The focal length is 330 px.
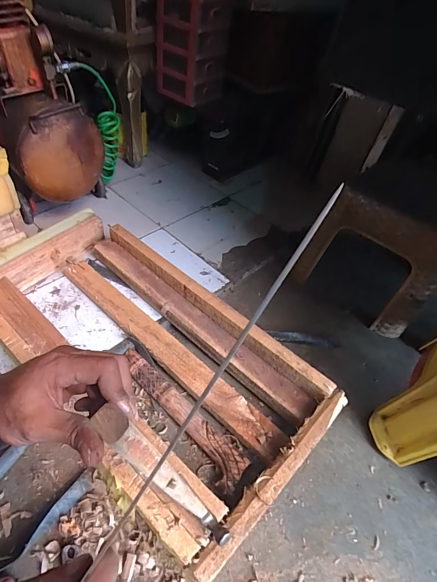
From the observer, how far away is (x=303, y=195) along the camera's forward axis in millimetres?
1093

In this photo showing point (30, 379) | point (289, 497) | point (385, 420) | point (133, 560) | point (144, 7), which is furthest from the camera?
point (144, 7)

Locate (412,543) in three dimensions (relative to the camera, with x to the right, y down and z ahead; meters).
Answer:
(0.300, 0.410, 0.541)

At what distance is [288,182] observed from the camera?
1.128 meters

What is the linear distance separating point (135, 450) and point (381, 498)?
21.25 inches

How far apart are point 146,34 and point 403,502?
1.215 metres

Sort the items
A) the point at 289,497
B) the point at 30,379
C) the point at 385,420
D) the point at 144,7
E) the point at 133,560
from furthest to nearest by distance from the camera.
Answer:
the point at 144,7
the point at 385,420
the point at 289,497
the point at 133,560
the point at 30,379

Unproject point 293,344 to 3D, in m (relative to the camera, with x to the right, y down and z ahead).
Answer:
(0.160, 0.134, 0.789)

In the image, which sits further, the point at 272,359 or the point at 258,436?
the point at 272,359

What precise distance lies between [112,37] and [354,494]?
1.193m

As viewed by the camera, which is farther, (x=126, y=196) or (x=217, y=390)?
(x=126, y=196)

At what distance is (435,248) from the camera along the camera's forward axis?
72.8cm

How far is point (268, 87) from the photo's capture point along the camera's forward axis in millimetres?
1030

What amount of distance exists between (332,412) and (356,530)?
0.186 metres

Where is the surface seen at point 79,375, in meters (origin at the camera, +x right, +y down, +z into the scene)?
(-0.108, 0.066, 0.228)

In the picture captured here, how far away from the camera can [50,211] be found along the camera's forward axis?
3.094 ft

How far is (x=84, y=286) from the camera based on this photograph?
0.745m

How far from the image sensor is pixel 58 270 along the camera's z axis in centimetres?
79.3

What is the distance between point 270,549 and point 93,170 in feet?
2.975

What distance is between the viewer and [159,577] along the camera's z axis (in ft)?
1.416

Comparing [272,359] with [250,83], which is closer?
[272,359]

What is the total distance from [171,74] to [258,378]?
2.807 feet

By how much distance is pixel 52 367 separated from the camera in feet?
0.741
